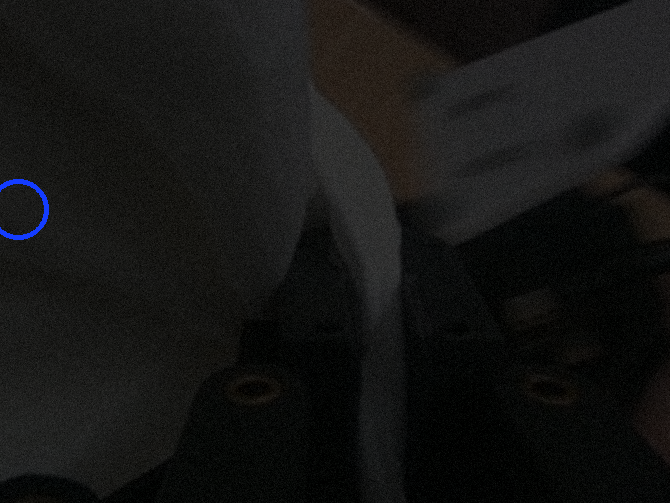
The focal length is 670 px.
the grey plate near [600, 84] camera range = 15.2 cm
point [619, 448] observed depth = 6.5 cm
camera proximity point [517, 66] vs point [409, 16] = point [517, 66]
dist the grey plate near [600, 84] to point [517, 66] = 2.2 cm
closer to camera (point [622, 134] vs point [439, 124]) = point [622, 134]
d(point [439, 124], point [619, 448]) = 11.4 cm
